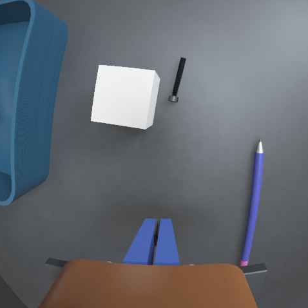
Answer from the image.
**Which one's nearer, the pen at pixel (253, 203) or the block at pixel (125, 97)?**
The block.

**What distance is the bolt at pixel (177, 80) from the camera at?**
~15.9 centimeters.

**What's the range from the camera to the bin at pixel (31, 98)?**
~14.3 centimeters.

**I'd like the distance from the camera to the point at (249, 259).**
~19.4 centimeters.

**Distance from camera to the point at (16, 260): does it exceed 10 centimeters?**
Yes.

